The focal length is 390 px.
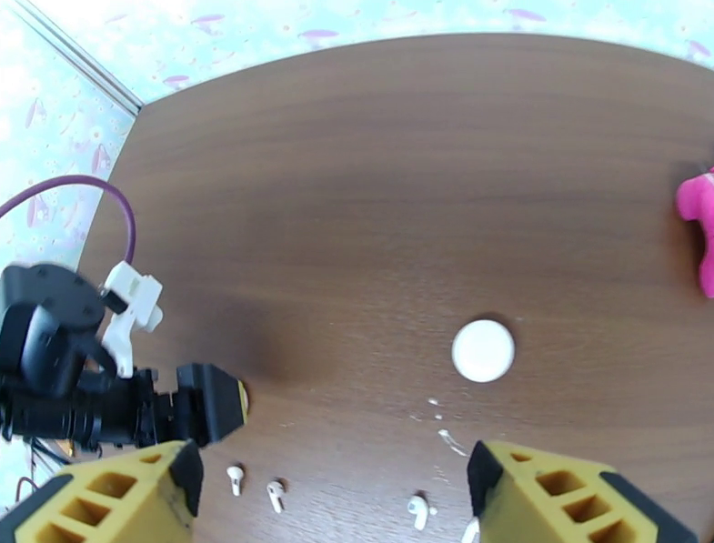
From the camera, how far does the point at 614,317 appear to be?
0.27 metres

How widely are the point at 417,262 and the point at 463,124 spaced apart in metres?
0.17

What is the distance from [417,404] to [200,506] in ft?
0.87

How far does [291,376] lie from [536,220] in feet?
0.90

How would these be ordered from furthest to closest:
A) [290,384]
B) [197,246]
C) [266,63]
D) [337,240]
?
[266,63]
[197,246]
[337,240]
[290,384]

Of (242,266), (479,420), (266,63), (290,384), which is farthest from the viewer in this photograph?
(266,63)

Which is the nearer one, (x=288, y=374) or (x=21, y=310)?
(x=21, y=310)

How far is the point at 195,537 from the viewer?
31.9 cm

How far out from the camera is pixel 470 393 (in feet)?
0.97

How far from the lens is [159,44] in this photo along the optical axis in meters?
0.54

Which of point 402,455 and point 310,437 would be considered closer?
point 402,455

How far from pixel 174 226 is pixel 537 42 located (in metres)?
0.56

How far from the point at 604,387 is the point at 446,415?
0.14m

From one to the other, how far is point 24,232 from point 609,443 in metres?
0.89

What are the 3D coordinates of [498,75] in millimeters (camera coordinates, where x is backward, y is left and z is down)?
(-392, -174, -237)

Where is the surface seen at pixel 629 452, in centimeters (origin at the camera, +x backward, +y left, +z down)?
(-22.6, -23.4, 15.2)

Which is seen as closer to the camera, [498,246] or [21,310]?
[21,310]

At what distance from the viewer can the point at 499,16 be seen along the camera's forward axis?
16.55 inches

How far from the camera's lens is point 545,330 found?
0.956 ft

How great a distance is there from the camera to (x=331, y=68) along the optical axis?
0.49 metres

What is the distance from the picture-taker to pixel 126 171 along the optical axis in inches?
23.31

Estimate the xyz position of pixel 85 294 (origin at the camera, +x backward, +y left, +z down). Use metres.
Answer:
(-0.177, 0.156, 0.013)

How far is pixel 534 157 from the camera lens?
34.5 centimetres
